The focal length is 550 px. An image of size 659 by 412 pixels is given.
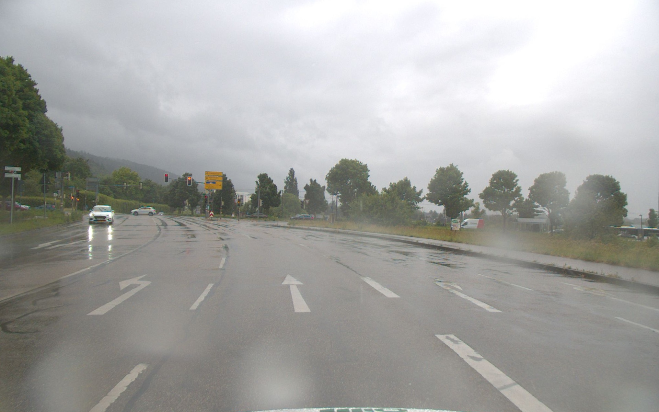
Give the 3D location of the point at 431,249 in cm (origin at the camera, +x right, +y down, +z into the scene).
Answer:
(475, 220, 2719)

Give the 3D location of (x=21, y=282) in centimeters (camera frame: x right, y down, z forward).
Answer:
(-680, 165, 1202)

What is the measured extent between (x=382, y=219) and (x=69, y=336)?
65.4 meters

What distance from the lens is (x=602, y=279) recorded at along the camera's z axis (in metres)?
14.9

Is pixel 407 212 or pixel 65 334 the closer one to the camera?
pixel 65 334

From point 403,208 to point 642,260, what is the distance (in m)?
57.9

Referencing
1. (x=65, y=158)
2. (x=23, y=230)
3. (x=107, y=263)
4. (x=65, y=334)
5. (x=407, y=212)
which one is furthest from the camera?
(x=407, y=212)

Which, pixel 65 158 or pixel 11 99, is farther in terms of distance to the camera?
pixel 65 158

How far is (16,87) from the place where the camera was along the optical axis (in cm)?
3548

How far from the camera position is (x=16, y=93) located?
34371 millimetres

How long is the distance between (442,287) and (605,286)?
4765 mm

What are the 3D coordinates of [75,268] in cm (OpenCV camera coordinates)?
(-694, 169, 1483)

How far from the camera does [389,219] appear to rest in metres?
73.4

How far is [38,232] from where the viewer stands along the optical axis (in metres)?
32.0

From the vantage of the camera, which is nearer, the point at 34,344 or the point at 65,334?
the point at 34,344

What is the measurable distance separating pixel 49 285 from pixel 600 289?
12337 mm

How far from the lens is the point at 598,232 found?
60.8m

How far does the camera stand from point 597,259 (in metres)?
18.7

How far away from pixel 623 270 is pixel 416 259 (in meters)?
6.82

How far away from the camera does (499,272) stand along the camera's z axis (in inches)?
646

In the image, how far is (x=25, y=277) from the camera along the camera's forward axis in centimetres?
1289

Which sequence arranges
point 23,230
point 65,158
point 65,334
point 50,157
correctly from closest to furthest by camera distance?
point 65,334
point 23,230
point 50,157
point 65,158

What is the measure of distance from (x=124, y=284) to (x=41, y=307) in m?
2.61
